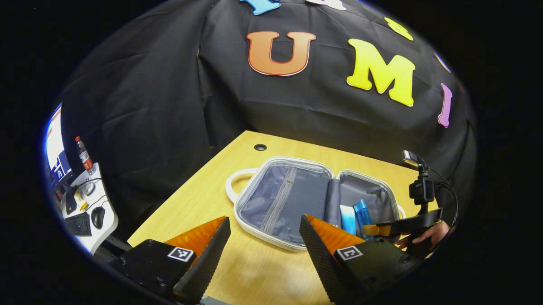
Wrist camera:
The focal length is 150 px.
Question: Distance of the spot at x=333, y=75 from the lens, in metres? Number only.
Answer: 0.475

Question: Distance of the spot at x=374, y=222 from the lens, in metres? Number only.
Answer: 0.287

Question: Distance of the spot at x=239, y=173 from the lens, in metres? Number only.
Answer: 0.368

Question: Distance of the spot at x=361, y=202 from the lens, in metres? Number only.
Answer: 0.320

